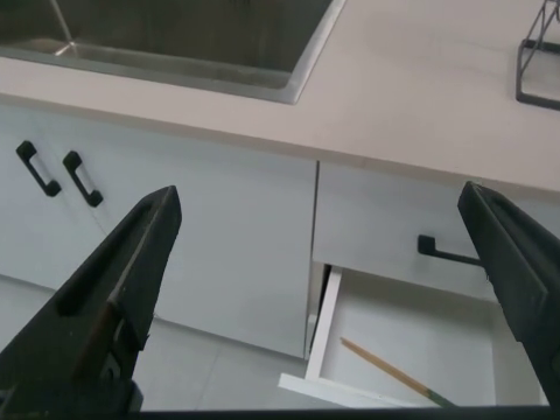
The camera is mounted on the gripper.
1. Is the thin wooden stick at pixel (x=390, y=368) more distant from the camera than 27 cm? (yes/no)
yes
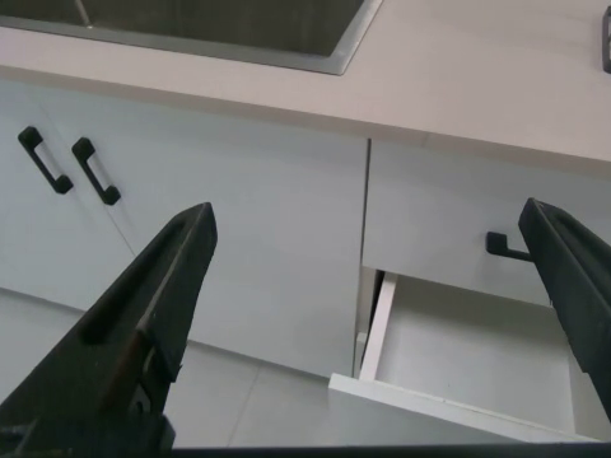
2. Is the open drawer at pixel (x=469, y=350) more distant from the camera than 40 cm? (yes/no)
yes
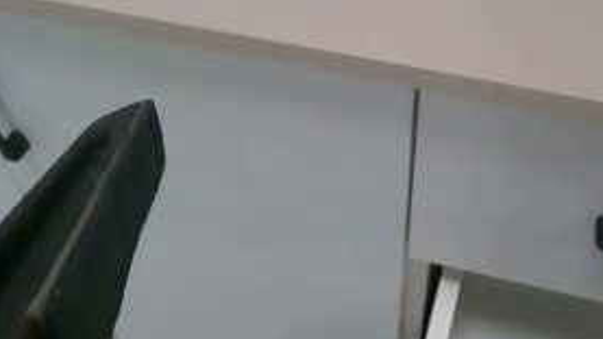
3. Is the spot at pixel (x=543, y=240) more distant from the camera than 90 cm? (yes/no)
no
